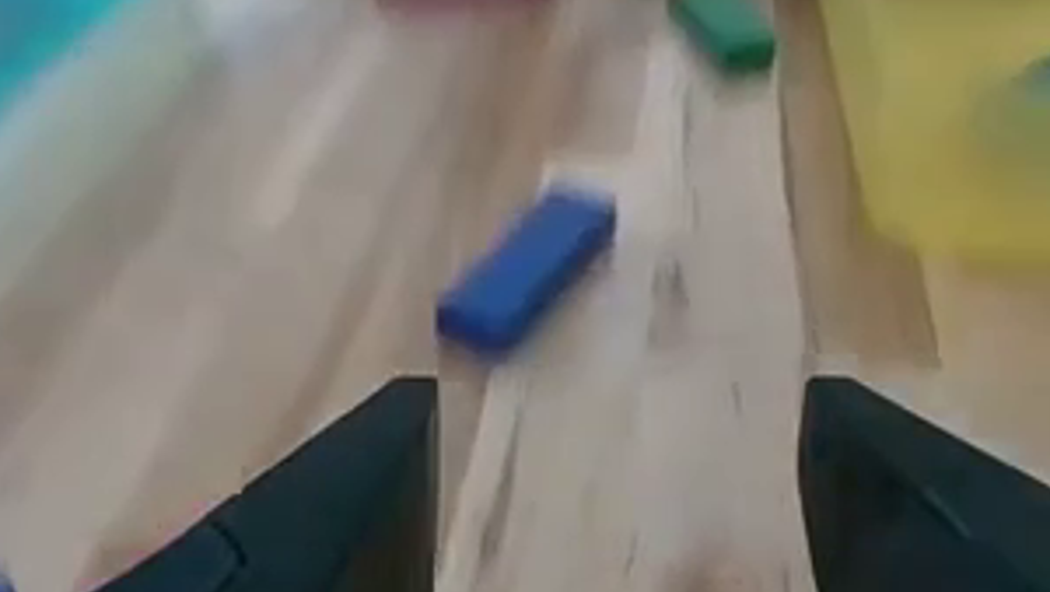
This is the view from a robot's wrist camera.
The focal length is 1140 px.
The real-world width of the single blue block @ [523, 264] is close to 1.1 in.
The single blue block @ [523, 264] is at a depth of 14.0 in.
